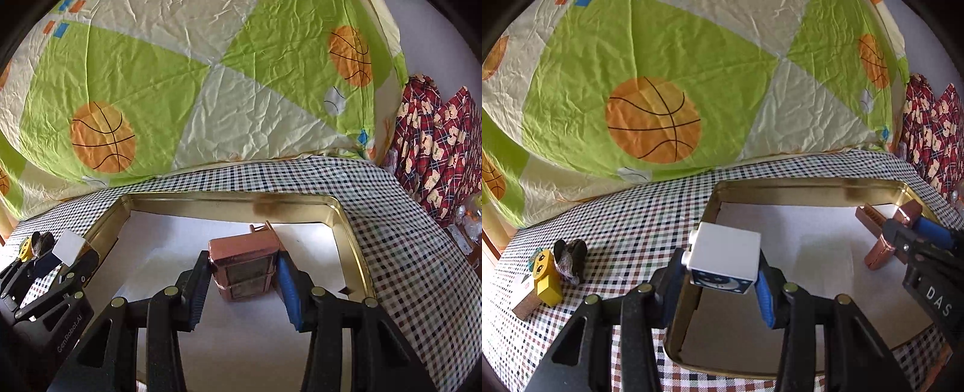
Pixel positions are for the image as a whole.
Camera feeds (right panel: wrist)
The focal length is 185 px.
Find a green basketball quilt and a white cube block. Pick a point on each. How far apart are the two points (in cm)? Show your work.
Green basketball quilt: at (654, 91), depth ≈ 23.6 cm
White cube block: at (728, 256), depth ≈ 9.8 cm
Difference in the image plane ≈ 23.3 cm
Depth difference = 23.6 - 9.8 = 13.8 cm
Total distance = √(difference in the image plane² + depth difference²) = √(23.3² + 13.8²) = 27.1 cm
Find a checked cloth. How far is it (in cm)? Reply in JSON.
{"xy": [632, 223], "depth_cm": 26.9}
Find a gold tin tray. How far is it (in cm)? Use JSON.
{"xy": [783, 184], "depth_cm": 21.3}
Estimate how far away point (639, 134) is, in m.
0.27
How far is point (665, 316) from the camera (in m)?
0.07
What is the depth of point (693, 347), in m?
0.11
